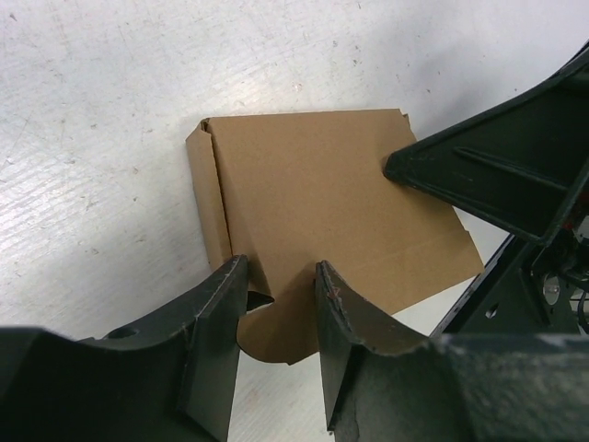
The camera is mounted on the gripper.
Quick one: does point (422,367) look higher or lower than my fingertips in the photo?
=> lower
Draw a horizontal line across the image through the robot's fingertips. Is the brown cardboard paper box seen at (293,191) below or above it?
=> above
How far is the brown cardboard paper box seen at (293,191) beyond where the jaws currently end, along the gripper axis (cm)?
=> 3.5 centimeters
